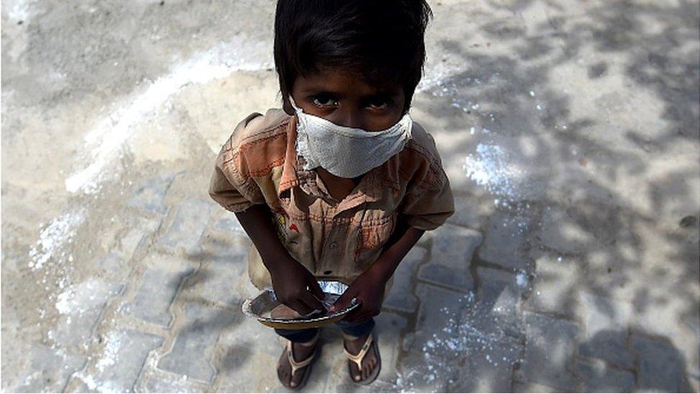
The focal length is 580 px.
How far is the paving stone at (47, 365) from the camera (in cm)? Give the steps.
Endpoints: (3, 361), (83, 361)
Actual size ~ 35.6 cm
Apparent size = 83 - 3 = 80 px
Distance from the camera = focal length * actual size / apparent size = 580 * 35.6 / 80 = 258.1 cm
